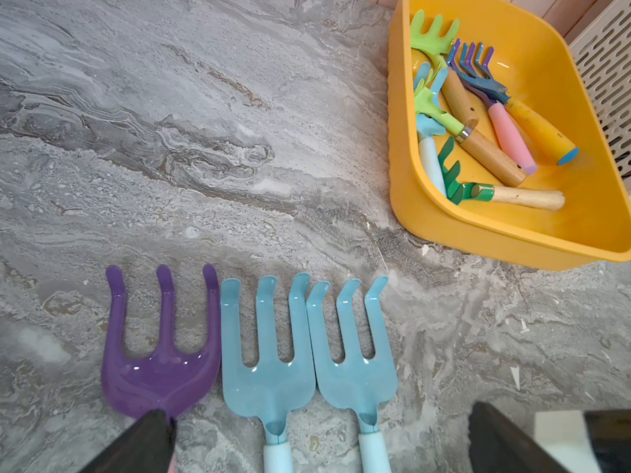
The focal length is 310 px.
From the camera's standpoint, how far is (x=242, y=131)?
0.994ft

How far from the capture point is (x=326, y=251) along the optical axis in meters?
0.272

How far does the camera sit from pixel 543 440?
15.5cm

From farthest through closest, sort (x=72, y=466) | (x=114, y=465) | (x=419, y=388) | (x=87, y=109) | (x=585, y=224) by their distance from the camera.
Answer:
(x=585, y=224), (x=87, y=109), (x=419, y=388), (x=72, y=466), (x=114, y=465)

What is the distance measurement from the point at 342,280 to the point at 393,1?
17.89 inches

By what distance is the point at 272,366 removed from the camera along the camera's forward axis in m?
0.217

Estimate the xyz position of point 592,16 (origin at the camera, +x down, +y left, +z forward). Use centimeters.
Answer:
(-33.1, -44.6, 50.1)

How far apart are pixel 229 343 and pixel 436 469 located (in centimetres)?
17.1

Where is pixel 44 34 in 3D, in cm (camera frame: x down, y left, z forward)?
(-17.3, 24.6, 28.9)

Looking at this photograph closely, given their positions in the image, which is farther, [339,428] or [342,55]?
[342,55]

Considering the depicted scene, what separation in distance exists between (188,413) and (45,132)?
0.767ft

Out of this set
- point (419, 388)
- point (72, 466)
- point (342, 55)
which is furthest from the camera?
point (342, 55)

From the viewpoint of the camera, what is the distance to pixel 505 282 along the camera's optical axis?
310 mm

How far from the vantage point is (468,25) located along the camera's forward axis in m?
0.429

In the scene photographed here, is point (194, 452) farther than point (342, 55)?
No

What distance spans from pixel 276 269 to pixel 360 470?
146mm

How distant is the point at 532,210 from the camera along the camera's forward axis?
35.7 cm

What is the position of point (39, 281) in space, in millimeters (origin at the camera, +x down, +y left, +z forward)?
(28, 181, 206)

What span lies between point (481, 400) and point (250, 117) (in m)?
0.317

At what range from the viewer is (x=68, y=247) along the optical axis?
219mm

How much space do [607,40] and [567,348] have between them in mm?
393

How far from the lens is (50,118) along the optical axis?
0.843 feet

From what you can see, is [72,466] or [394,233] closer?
[72,466]
